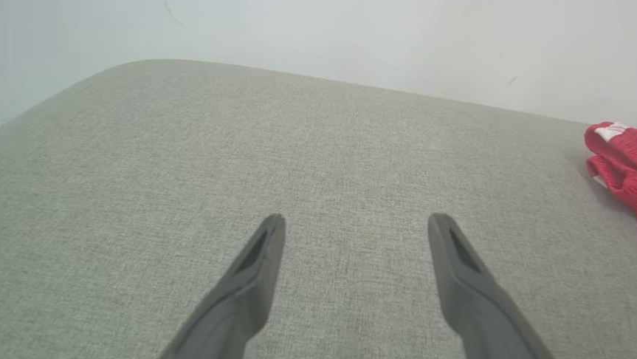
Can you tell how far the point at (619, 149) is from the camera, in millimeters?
I'd estimate 269 mm.
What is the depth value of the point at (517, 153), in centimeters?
Roughly 32.3 cm.
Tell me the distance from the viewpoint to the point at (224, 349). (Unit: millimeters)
69 mm, roughly.
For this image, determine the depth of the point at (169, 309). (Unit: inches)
Around 7.2 in.
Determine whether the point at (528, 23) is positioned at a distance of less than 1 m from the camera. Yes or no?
yes
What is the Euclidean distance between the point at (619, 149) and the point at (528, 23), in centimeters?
Just about 37.7 cm.
